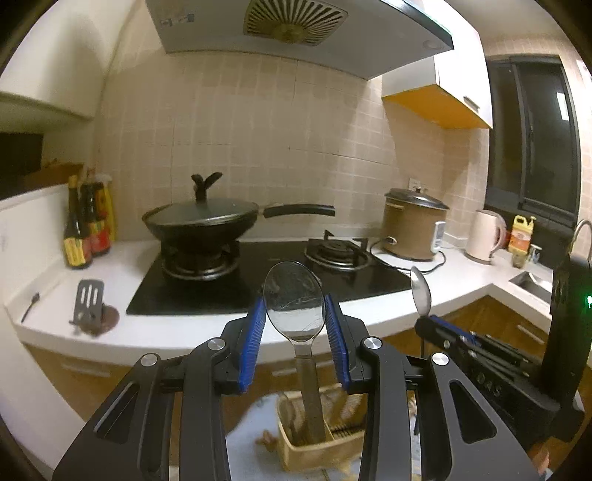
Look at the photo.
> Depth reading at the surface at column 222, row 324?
Approximately 0.368 m
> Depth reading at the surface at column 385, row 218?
Approximately 0.836 m
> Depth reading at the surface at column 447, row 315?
Approximately 0.548 m
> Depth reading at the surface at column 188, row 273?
Approximately 0.507 m
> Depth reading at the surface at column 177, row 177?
Approximately 0.725 m
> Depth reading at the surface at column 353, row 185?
Approximately 0.956 m
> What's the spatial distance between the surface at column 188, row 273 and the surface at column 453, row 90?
Approximately 1.129 m
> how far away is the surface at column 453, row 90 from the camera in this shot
Approximately 0.583 m
